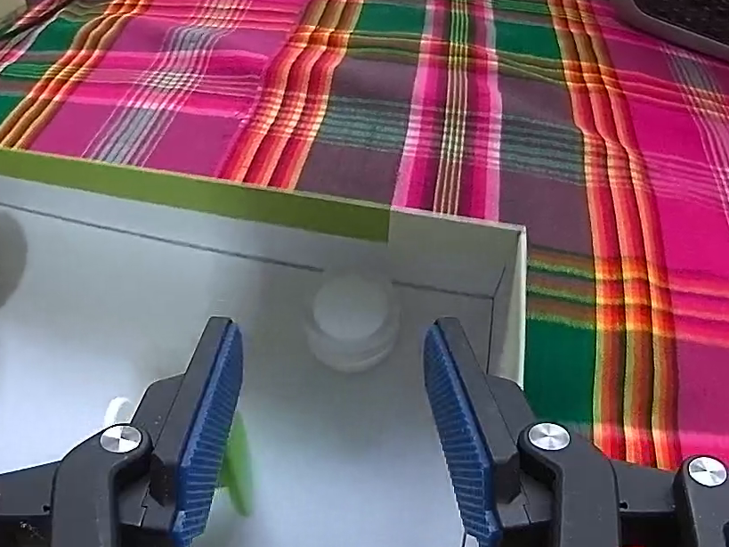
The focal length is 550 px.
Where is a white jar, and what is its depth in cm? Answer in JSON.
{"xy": [351, 318], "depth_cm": 14.6}
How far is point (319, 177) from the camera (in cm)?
20.9
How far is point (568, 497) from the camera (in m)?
0.063
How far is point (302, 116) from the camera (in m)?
0.234
